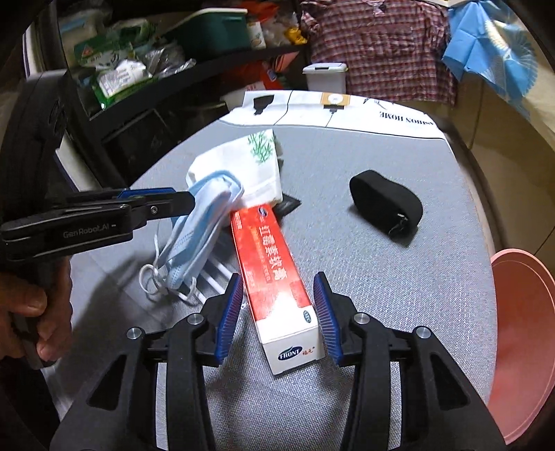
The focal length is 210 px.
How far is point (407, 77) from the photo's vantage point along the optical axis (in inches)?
28.93

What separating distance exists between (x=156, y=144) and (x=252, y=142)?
17.12 inches

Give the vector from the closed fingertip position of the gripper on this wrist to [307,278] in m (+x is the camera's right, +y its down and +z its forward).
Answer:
(0.021, 0.001, 0.024)

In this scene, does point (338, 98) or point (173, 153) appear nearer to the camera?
point (173, 153)

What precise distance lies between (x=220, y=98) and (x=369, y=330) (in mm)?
675

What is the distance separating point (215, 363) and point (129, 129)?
1.787 feet

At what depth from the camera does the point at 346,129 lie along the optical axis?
11.96 inches

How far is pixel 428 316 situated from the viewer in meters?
0.11

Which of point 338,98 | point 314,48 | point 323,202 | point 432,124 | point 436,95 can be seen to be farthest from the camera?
point 314,48

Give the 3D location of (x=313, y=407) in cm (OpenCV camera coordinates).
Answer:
(2.1, 10.6, 9.1)

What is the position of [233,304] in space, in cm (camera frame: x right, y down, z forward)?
(-2.1, 3.7, 9.6)

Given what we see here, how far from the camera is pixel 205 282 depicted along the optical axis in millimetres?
163

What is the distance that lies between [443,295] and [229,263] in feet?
0.56

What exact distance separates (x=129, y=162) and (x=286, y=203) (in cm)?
45.2

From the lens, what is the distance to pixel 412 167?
0.691 ft

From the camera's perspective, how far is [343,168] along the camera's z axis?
0.23 metres

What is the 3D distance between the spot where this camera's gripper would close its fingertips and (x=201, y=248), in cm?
6.3

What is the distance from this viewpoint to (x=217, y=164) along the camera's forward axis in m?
0.19

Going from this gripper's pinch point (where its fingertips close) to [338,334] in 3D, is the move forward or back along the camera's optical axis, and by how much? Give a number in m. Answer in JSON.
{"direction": "back", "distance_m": 0.057}

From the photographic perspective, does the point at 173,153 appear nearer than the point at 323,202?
No

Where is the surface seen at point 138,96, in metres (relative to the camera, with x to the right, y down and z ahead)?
(-0.240, -0.226, 0.257)

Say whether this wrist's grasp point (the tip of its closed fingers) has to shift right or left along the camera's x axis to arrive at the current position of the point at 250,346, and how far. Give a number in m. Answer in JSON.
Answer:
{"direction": "left", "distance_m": 0.019}

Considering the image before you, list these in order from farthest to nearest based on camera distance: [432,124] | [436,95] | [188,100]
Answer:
[436,95] > [188,100] > [432,124]

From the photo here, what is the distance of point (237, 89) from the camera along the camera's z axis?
0.58m

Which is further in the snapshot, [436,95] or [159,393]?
[436,95]

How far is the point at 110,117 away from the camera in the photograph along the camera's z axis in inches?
8.84

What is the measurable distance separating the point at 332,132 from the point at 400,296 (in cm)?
26.7
